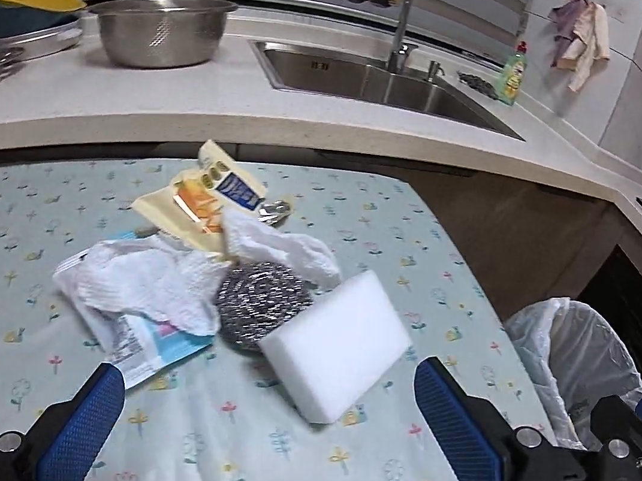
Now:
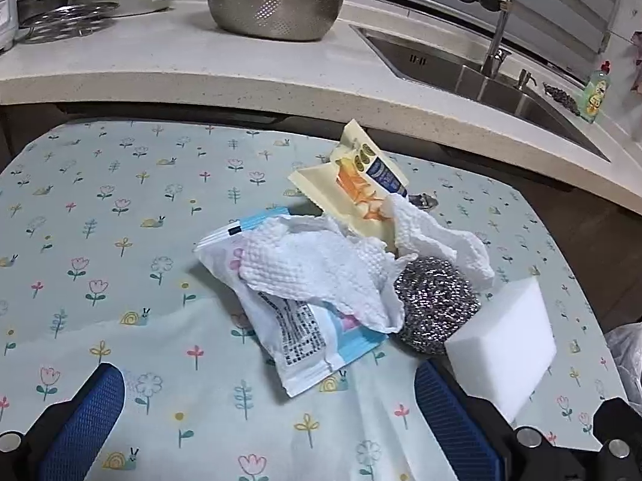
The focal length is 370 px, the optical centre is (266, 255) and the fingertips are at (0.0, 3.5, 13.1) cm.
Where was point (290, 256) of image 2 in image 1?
[112, 275]
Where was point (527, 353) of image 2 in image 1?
[355, 347]
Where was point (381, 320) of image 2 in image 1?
[203, 324]
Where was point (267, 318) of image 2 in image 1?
[103, 329]
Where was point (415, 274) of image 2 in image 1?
[238, 280]
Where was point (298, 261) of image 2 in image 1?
[117, 279]
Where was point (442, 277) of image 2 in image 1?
[266, 280]
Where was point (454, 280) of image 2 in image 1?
[280, 282]
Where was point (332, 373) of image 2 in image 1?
[156, 373]
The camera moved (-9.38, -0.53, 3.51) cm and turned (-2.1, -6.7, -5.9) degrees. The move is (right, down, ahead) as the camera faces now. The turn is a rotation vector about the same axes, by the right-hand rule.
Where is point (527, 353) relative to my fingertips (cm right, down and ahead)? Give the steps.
Match in image 1: (355, 347)
Lens distortion: too large to triangulate
Estimated depth ≈ 19.8 cm
Right of the camera ≈ 17.7 cm
Down from the camera ≈ 6.6 cm
From the fingertips = (right, down, depth) - fingertips = (17.7, 6.6, 19.8) - (0.0, 3.5, 13.1) = (17.7, 3.1, 6.7) cm
Between the fingers? no
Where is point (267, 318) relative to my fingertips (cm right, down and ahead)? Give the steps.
Match in image 1: (103, 329)
Lens distortion: too large to triangulate
Estimated depth ≈ 22.7 cm
Right of the camera = (x - centre x) × depth / focal length = (267 - 266) × 22.7 / 370 = 0.1 cm
Down from the camera = (y - centre y) × depth / focal length = (318 - 255) × 22.7 / 370 = 3.9 cm
From the fingertips = (right, down, depth) - fingertips = (0.1, 3.9, 22.7) - (0.0, 3.5, 13.1) = (0.1, 0.4, 9.6) cm
Between the fingers? no
